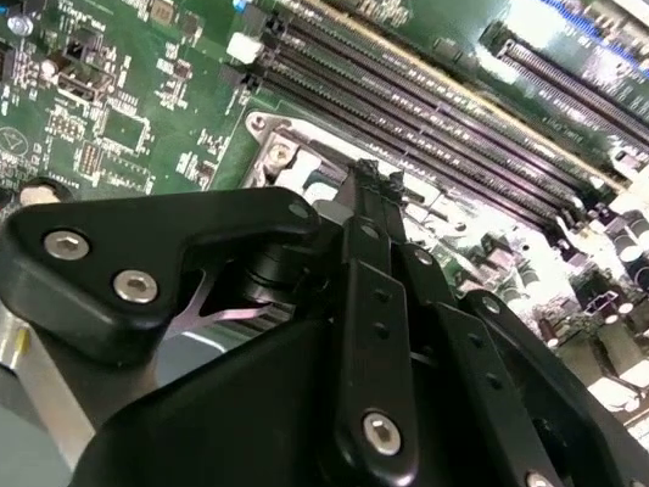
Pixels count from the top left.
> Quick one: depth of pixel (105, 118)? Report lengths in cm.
around 18.5 centimeters
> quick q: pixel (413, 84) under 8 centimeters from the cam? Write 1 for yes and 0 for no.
0
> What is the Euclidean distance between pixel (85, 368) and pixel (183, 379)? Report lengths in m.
around 0.015 meters
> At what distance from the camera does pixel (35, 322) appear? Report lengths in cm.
around 7.1 centimeters
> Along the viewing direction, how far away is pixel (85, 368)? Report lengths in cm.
around 7.0 centimeters
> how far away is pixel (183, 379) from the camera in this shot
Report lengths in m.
around 0.068 meters
